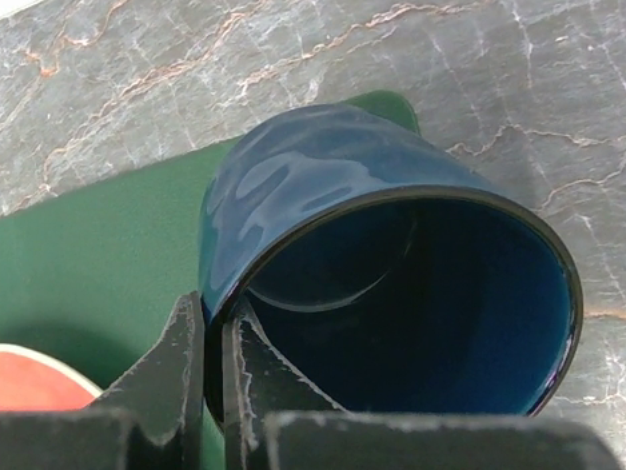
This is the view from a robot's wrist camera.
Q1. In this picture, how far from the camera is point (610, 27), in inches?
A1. 8.0 inches

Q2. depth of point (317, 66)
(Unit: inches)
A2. 9.4 inches

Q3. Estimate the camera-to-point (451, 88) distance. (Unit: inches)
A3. 8.7 inches

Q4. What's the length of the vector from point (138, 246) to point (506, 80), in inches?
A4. 6.8 inches

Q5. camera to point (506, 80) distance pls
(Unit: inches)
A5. 8.4 inches

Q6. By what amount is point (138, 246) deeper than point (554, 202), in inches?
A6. 2.4 inches

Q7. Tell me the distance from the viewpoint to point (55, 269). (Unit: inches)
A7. 11.5 inches

